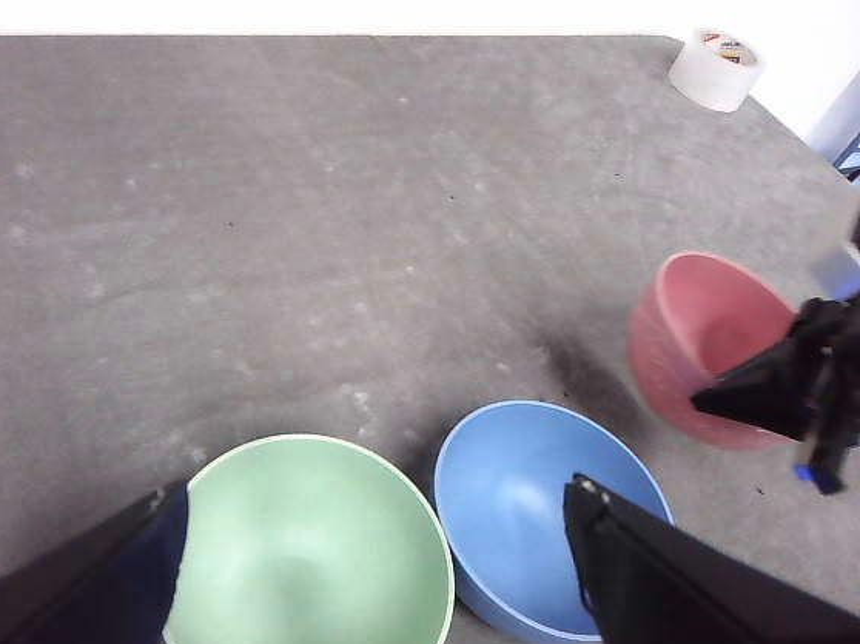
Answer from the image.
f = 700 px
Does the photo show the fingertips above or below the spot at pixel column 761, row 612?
above
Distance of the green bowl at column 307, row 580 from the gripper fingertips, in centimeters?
30.8
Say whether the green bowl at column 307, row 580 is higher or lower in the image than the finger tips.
lower
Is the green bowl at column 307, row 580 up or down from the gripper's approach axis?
down
